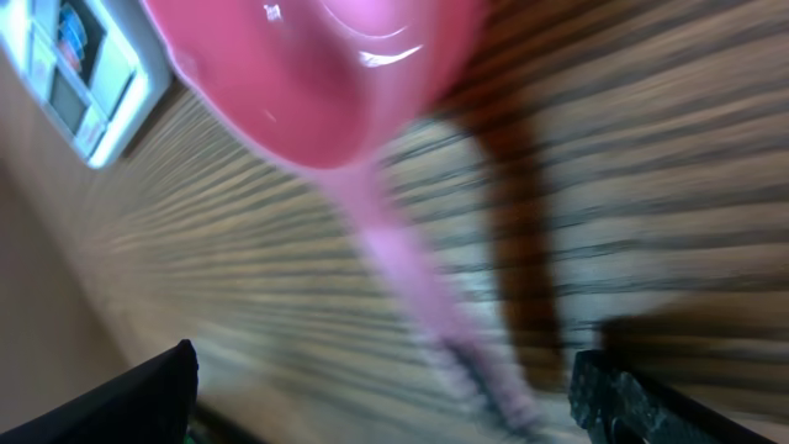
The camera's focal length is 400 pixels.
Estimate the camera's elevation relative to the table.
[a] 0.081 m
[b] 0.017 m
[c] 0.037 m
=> a
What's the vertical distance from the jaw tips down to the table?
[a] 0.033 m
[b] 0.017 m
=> a
